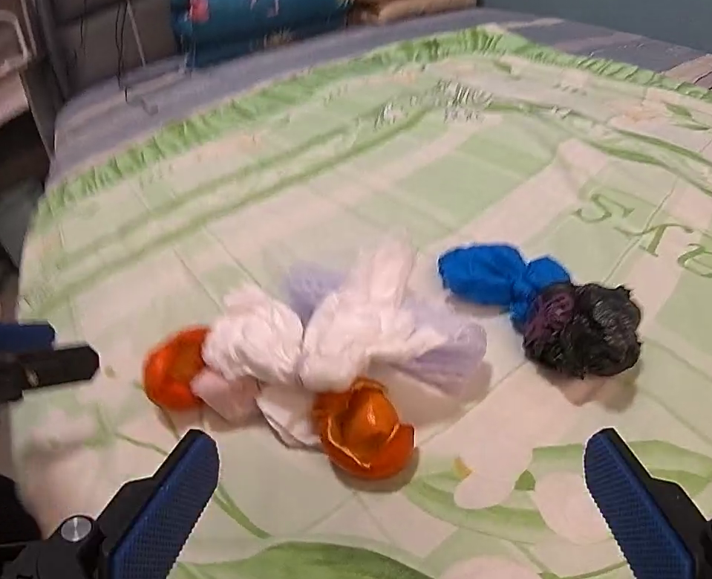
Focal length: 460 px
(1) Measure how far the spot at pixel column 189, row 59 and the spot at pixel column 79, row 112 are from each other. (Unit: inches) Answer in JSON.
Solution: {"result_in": 17.2}
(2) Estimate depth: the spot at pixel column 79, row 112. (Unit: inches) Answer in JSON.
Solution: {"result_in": 51.2}
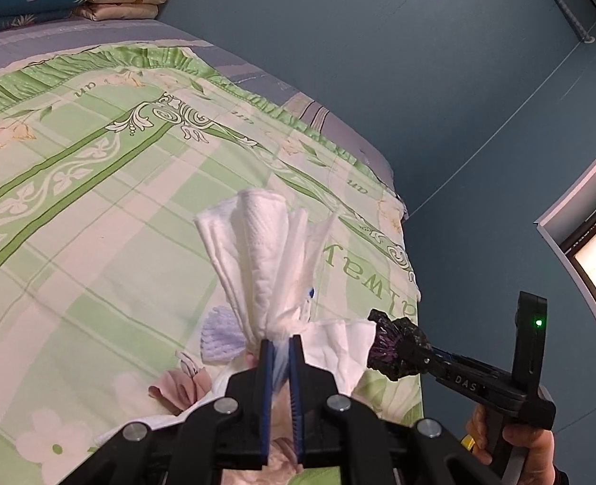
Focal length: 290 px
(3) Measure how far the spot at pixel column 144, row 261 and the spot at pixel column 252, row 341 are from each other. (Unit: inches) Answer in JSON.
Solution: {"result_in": 9.9}
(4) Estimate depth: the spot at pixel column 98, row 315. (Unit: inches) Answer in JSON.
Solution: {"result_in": 9.0}
